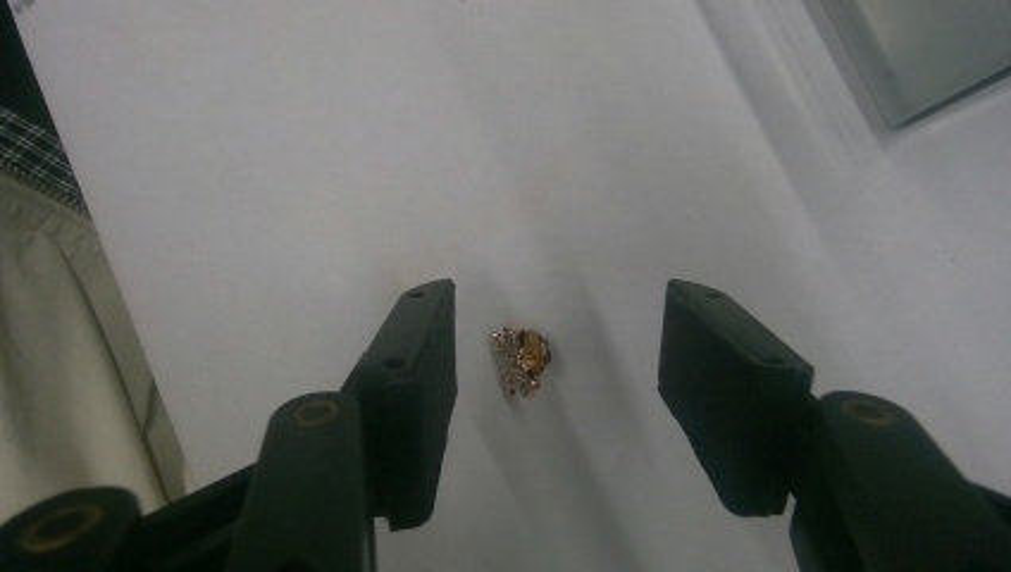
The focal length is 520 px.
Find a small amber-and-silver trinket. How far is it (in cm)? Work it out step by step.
Position in the image: (525, 358)
Edge pixels: (518, 330), (528, 393)
Span in pixels = √((528 - 518)² + (393 - 330)²) = 64 px
True span ≈ 1.5 cm
Distance = focal length · true span / span in pixels = 520 · 1.5 / 64 = 12.2 cm
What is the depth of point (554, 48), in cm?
13.3
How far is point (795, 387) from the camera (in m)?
0.07
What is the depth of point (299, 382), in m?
0.12
